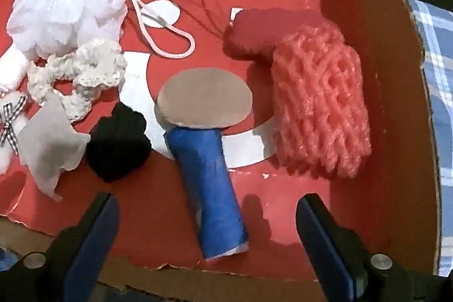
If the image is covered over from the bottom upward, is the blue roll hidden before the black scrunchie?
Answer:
yes
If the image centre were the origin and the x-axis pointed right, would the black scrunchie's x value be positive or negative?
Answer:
negative
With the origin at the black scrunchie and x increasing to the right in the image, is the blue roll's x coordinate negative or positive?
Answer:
positive
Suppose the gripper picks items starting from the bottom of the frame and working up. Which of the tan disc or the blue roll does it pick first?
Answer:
the blue roll
